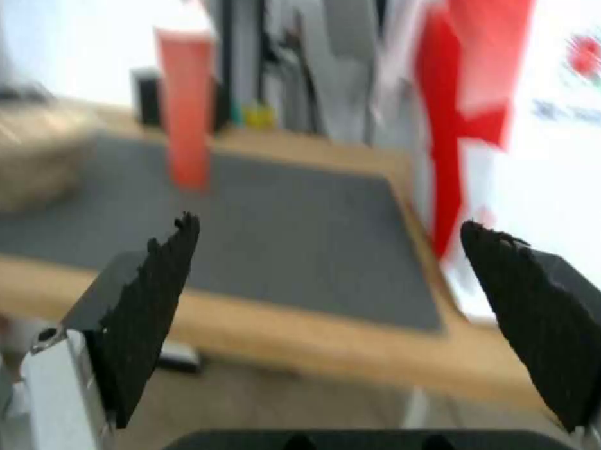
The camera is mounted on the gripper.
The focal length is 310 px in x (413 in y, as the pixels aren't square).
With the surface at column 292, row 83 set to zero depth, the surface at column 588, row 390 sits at -2276 mm.
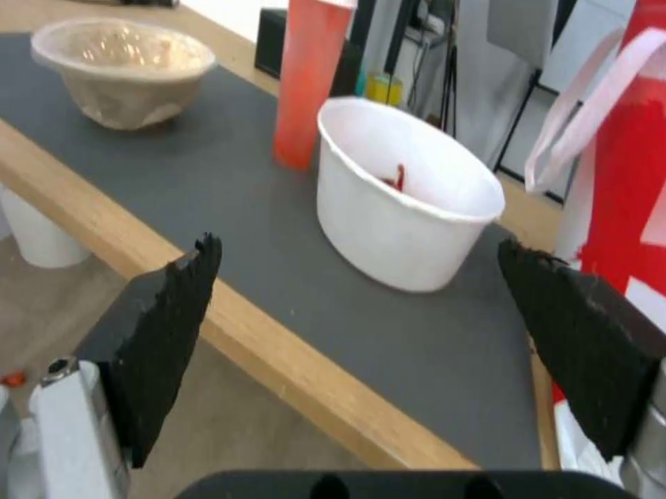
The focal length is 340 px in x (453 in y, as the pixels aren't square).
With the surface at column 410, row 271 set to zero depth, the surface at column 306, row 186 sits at 113 mm.
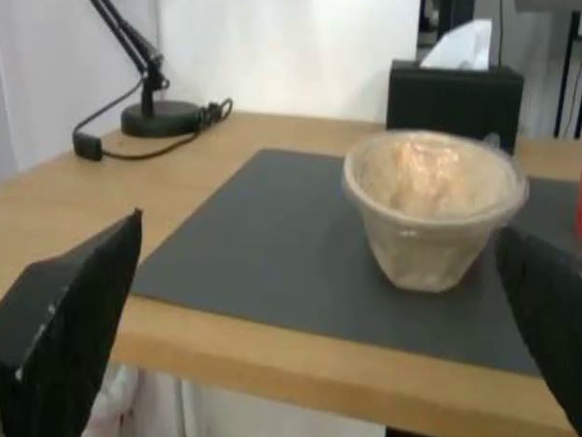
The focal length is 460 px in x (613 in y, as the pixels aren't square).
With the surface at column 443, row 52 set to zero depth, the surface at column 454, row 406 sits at -488 mm.
